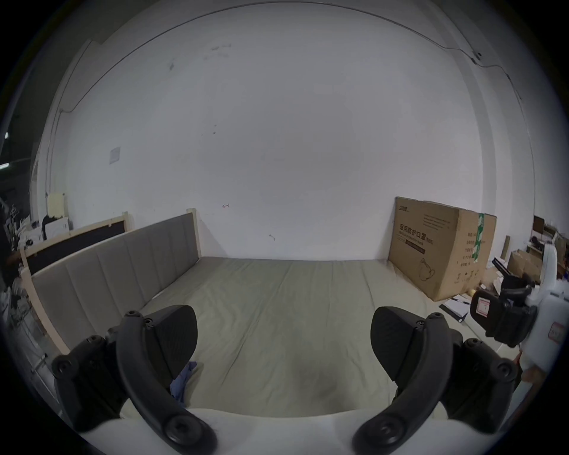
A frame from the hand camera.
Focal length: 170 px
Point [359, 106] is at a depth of 0.924 m.
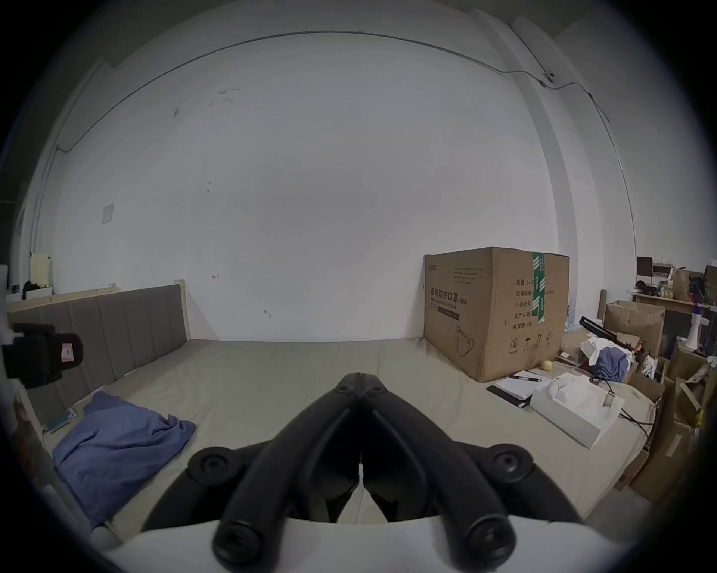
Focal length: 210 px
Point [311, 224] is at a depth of 1.124 m.
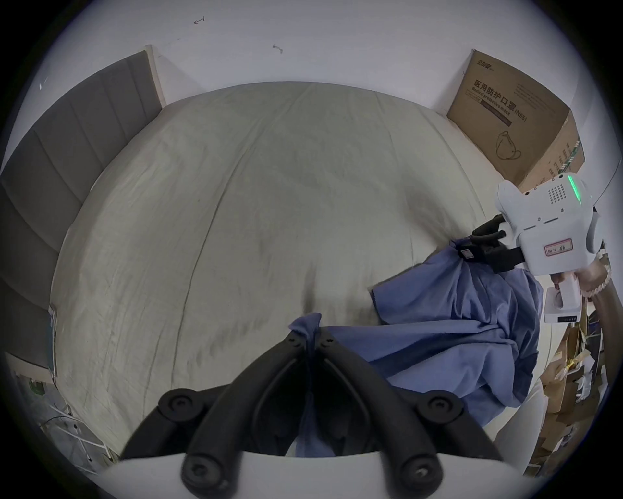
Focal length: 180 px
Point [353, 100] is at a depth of 0.471 m.
